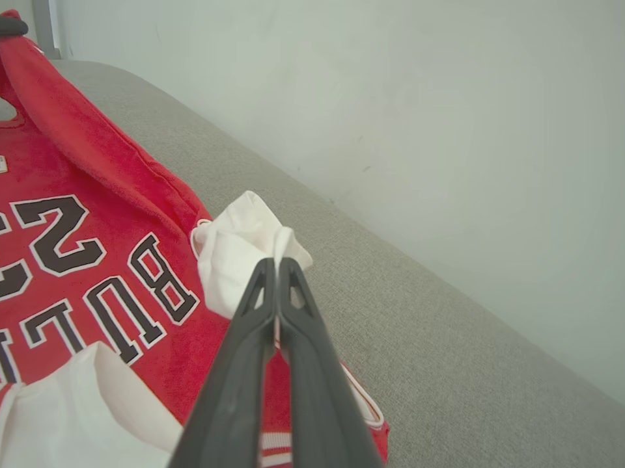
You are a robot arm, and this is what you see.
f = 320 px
The jersey near x=34, y=260 appears at a camera distance of 0.184 m.
Measured from the camera, the point at x=583, y=171 is 0.377 m away.
Relative to the camera, the point at x=25, y=305 sits at a depth of 0.165 m.
The distance between the camera and the point at x=571, y=288 comes out to 0.421 m.
Of the point at x=179, y=97 and the point at x=409, y=56, the camera is closer to the point at x=409, y=56.
